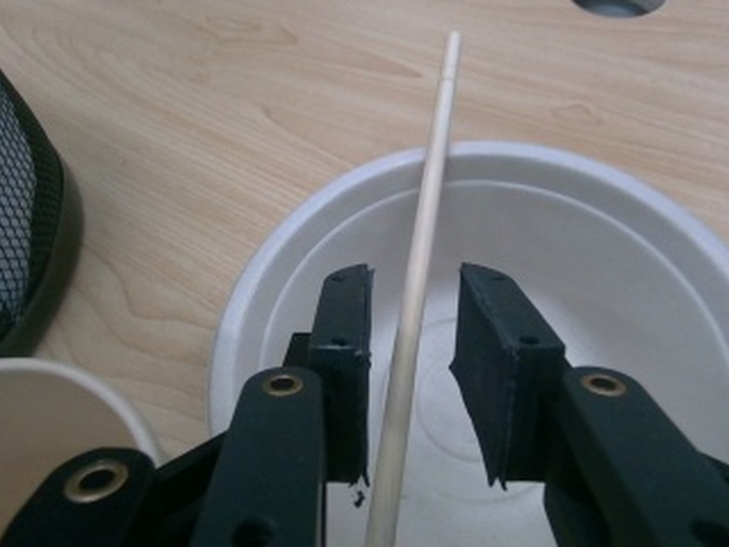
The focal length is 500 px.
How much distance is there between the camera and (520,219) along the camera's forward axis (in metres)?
0.152

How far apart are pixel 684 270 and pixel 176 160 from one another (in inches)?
7.98

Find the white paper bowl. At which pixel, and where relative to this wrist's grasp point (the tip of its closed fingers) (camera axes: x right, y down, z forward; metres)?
(623, 274), offset (0.063, -0.008, 0.027)

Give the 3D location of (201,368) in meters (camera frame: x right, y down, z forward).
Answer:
(-0.057, 0.033, 0.174)

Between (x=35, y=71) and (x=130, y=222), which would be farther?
(x=35, y=71)

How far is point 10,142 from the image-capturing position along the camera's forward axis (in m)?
0.172

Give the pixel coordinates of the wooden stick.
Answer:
(427,229)

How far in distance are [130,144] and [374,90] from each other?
119mm

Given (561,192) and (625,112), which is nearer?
(561,192)

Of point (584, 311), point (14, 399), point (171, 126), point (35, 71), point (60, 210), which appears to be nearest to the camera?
point (14, 399)

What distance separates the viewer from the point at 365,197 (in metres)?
0.148

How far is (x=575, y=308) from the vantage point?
15.4 cm

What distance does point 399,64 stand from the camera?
0.805 ft

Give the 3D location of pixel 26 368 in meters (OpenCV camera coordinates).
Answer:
(-0.060, 0.017, 0.088)

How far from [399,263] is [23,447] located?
10.8cm

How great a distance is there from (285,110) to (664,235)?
0.566 feet

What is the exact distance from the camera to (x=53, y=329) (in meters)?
0.188

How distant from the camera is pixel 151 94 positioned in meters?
0.254

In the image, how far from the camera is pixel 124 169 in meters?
0.227
